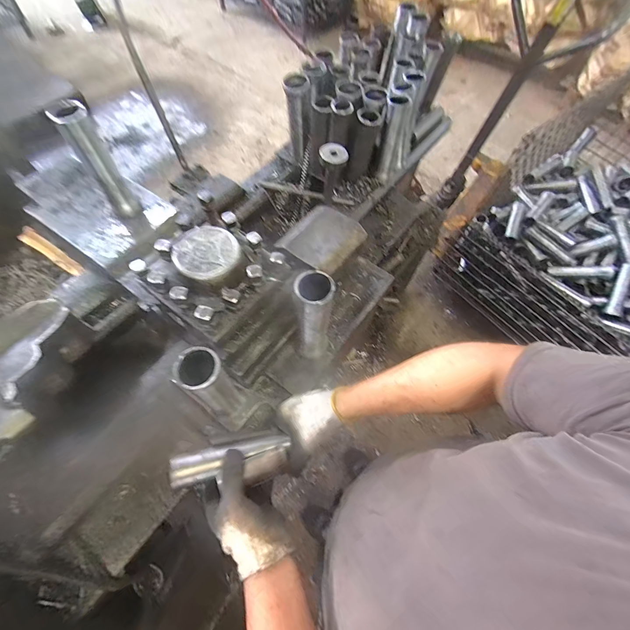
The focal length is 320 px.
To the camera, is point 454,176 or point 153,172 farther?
point 153,172

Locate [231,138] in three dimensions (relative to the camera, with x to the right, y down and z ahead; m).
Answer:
(-0.550, -1.165, 2.130)

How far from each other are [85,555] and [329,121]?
903 millimetres

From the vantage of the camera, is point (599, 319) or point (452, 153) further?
point (452, 153)

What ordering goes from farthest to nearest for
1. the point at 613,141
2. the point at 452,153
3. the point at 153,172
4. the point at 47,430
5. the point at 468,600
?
1. the point at 452,153
2. the point at 153,172
3. the point at 613,141
4. the point at 47,430
5. the point at 468,600

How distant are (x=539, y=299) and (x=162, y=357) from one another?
131.2 centimetres

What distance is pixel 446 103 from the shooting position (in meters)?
2.35

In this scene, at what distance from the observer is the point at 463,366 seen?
0.39 meters

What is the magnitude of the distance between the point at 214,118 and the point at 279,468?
2.45m

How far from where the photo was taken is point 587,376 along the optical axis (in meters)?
0.27

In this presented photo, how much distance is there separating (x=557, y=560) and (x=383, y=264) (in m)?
0.95

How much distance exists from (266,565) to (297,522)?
3.285ft

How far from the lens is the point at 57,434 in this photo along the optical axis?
47.6 centimetres

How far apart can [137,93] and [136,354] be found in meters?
2.39

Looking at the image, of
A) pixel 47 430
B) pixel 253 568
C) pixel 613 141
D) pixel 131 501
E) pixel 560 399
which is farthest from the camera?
pixel 613 141

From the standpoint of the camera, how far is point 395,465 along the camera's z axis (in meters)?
0.39

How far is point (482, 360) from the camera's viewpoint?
1.264ft

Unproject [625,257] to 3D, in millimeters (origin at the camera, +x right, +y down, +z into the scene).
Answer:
(1120, -208, 1167)

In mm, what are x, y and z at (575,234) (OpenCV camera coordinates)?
(987, -305, 1228)

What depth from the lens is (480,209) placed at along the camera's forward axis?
1.41 metres

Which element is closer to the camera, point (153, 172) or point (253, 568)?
point (253, 568)

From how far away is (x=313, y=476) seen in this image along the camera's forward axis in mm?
1282

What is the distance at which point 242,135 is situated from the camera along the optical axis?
6.993 ft
